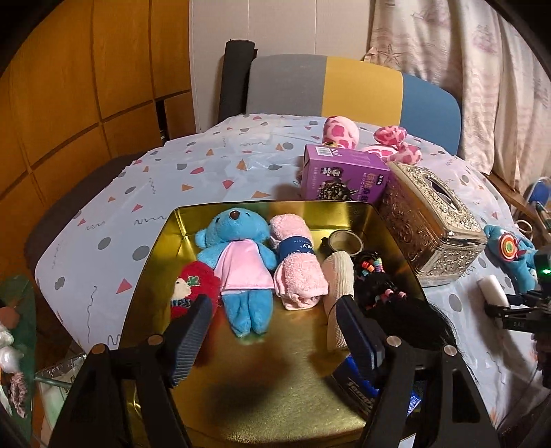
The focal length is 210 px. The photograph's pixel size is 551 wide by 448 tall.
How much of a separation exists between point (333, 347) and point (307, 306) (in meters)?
0.052

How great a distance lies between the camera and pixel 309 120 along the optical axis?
0.695 meters

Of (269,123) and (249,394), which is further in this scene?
(269,123)

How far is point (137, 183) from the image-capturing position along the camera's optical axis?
43.4 centimetres

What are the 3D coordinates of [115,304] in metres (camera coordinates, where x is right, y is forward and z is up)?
(-0.207, 0.210, -0.083)

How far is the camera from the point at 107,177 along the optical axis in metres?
0.487

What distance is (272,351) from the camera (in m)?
0.184

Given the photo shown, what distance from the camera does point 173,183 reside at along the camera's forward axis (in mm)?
416

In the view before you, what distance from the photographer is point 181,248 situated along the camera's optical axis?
0.280 metres

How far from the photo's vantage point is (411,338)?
133 mm

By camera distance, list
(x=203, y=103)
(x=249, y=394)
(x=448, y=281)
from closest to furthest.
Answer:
1. (x=249, y=394)
2. (x=448, y=281)
3. (x=203, y=103)

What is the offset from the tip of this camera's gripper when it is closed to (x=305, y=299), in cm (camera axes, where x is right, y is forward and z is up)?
(3.2, 7.1, -2.4)

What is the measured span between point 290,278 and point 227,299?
0.215 ft

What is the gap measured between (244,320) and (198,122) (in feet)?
5.049

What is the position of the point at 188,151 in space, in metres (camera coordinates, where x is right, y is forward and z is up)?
(-0.247, 0.541, 0.260)

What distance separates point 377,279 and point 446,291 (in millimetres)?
149

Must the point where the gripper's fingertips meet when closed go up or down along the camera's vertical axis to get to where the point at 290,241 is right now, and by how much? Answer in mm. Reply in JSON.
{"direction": "up", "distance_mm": 34}

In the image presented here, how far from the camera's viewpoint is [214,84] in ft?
3.523

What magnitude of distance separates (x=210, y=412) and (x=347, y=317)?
0.155 m

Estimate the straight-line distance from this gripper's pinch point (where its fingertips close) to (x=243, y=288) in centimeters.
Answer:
7.8

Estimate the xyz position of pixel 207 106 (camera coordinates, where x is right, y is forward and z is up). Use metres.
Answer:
(-0.459, 1.199, 0.928)

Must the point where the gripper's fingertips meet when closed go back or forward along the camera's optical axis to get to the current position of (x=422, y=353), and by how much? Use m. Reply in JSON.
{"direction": "back", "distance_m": 0.069}

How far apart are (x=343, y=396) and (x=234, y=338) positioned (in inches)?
4.80

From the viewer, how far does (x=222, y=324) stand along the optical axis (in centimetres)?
20.4

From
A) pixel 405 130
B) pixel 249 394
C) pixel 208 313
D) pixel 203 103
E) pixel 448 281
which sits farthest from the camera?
pixel 203 103

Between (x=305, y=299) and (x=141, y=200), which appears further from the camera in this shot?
(x=141, y=200)
